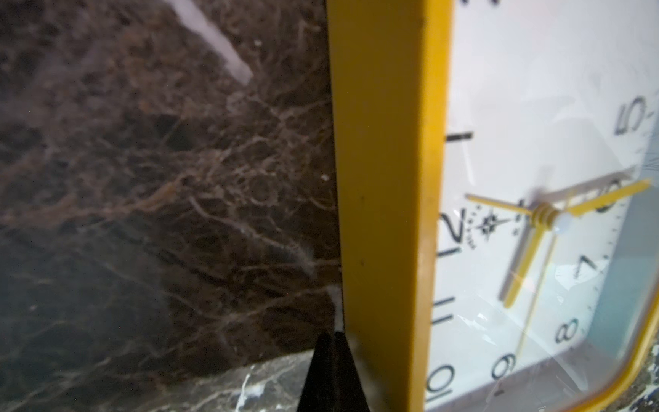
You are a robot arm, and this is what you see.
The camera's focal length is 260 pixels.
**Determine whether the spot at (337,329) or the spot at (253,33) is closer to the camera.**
spot at (253,33)

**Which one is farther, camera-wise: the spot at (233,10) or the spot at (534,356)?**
spot at (534,356)

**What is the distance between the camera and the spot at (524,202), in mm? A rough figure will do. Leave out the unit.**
70

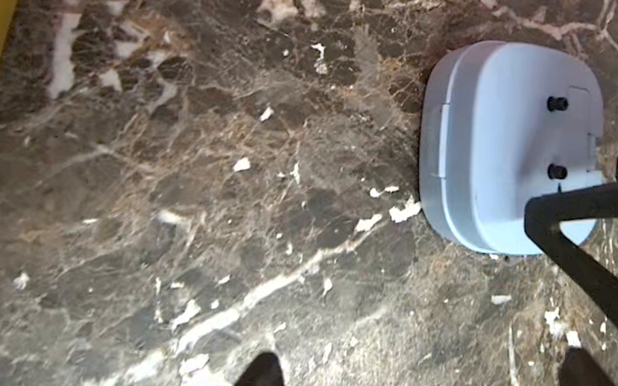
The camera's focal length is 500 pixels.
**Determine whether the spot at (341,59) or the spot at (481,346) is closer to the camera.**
spot at (341,59)

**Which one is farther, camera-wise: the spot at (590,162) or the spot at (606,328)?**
spot at (606,328)

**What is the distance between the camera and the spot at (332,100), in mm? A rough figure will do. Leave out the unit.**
214

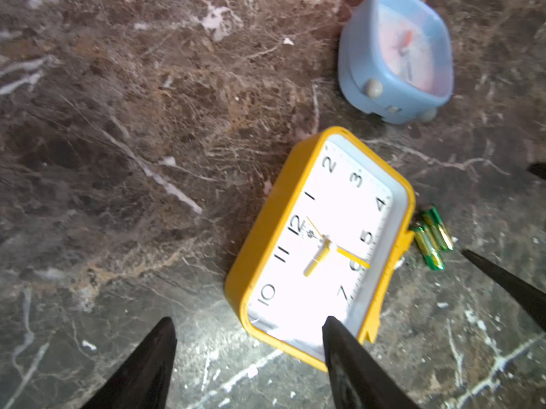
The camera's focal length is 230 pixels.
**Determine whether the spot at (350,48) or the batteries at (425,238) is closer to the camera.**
spot at (350,48)

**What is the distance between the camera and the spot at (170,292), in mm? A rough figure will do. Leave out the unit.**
160

